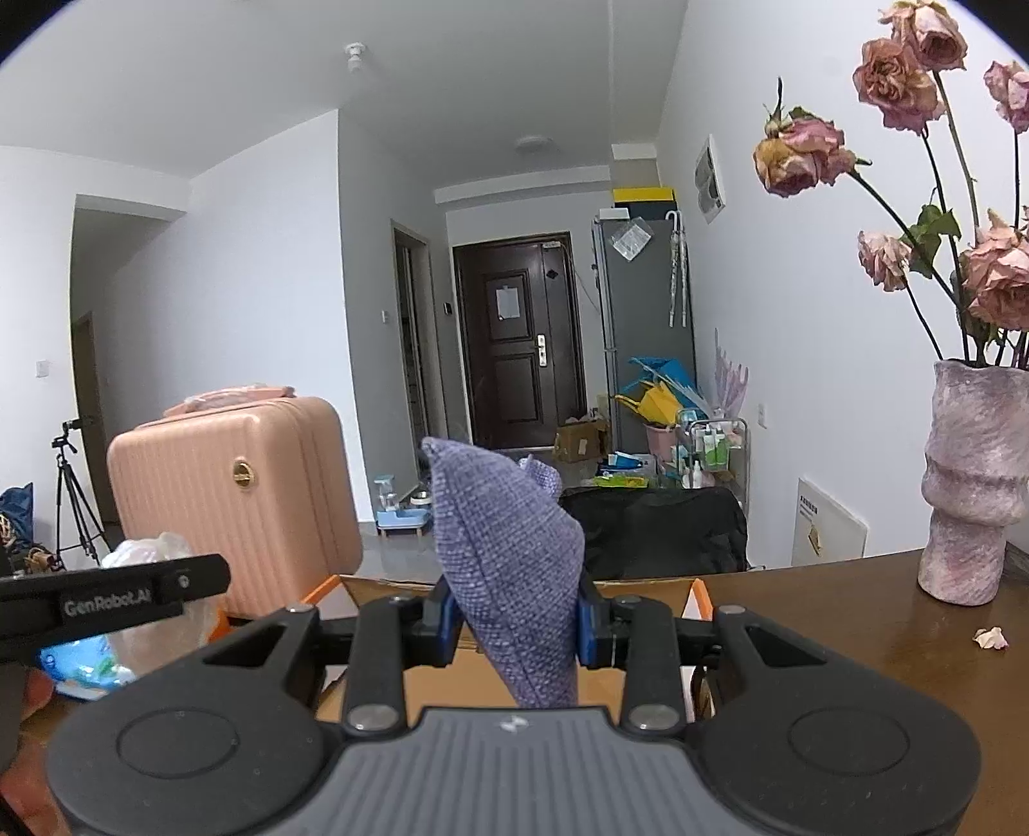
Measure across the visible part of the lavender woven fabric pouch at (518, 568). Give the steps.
Physical size ≈ 3.2 cm
Edges: (447, 579), (582, 560)
Size in pixels = sqrt((582 - 447)^2 + (579 - 560)^2) = 136 px
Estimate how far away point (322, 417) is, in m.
0.488
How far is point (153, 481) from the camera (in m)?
0.428
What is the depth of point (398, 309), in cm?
334.6
